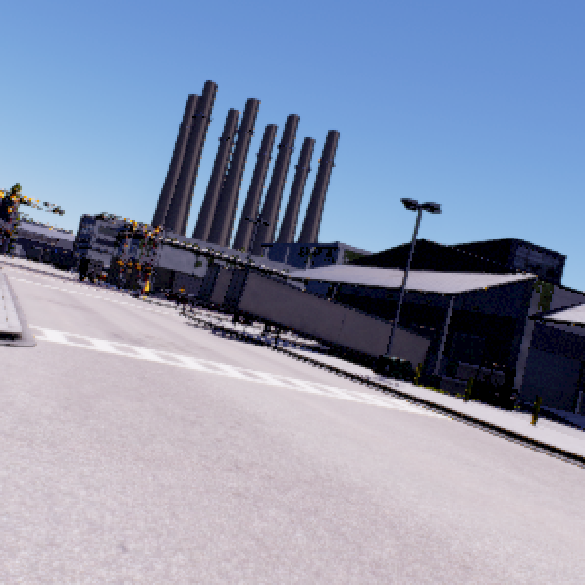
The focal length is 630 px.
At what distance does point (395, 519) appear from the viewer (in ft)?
26.4

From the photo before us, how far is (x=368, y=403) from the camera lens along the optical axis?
21.0 metres

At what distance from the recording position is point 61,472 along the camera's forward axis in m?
6.48

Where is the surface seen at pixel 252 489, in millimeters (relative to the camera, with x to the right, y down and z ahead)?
(-509, 2377, 7665)

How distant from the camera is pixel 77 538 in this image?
5.02 metres

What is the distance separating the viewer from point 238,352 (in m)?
29.1

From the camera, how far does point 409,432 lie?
16.4 m

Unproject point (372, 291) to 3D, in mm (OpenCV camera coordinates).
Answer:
(6755, -127, 55185)

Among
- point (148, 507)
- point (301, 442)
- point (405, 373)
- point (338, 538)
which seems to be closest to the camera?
point (148, 507)

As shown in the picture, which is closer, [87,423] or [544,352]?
[87,423]

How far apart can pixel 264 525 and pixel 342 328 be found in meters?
37.1

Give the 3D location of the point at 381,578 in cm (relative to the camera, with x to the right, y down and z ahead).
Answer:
(80, 262, 595)

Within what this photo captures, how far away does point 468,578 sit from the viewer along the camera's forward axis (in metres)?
6.58

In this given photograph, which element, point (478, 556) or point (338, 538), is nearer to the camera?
point (338, 538)

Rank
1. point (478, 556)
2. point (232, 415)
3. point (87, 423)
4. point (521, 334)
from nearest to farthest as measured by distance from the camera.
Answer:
point (478, 556) < point (87, 423) < point (232, 415) < point (521, 334)

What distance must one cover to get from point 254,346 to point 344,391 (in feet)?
46.8

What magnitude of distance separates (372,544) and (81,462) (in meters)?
3.29

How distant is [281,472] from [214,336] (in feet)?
92.1

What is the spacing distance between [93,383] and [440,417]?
14206 mm

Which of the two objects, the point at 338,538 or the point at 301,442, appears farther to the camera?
the point at 301,442

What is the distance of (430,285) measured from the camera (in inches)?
1603

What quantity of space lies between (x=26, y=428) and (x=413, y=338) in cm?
4025

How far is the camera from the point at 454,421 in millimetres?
22427
